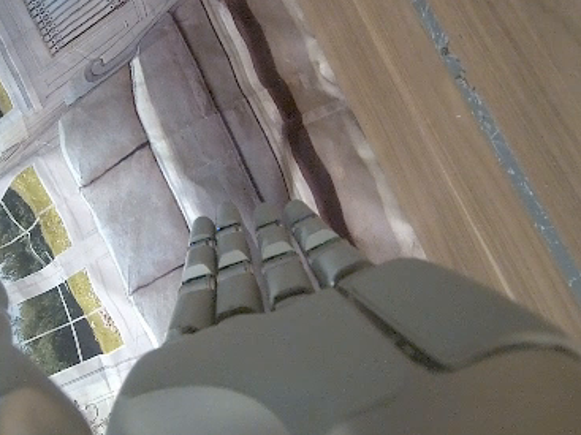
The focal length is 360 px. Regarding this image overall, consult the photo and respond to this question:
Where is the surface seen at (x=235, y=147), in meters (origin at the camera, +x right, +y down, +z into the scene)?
(-0.089, -0.099, 0.551)

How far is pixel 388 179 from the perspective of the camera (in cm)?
57.1

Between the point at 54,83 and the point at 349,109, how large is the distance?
0.539 metres

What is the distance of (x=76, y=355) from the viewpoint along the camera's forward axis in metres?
0.566

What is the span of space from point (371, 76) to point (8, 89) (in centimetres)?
66.1

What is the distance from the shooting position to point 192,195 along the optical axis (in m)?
0.530

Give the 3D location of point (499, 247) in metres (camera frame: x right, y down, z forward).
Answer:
(0.183, 0.027, 0.385)

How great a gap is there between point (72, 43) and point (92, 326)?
0.496 meters

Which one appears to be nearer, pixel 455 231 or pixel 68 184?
pixel 455 231

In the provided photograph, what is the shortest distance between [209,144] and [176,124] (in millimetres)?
62

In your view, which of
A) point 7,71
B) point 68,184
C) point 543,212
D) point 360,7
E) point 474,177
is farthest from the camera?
point 7,71

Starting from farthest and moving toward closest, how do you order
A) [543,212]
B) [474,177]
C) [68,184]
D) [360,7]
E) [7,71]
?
[7,71] → [68,184] → [360,7] → [474,177] → [543,212]

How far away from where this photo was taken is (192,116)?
0.544m

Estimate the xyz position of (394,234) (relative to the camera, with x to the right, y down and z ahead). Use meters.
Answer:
(0.144, 0.025, 0.580)

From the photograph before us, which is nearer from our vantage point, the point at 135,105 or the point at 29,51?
the point at 135,105

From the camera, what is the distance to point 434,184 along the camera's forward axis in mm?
449

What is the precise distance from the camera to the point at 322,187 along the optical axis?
0.575 metres

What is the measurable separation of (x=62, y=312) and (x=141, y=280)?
19.6cm

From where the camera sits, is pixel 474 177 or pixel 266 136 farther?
pixel 266 136

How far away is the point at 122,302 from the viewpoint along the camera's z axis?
538 millimetres

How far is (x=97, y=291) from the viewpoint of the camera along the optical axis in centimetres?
54.8

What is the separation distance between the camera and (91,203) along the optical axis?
0.531 metres

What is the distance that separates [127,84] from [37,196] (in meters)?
0.246
